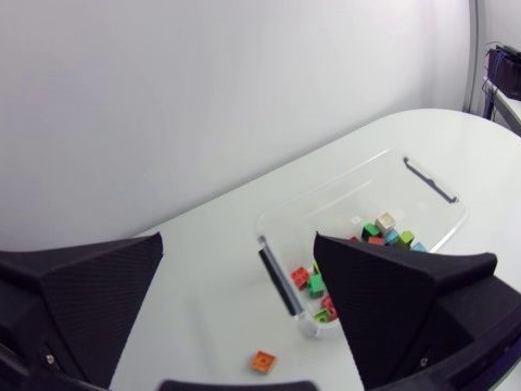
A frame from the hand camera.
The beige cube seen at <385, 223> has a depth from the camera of forty centimetres.
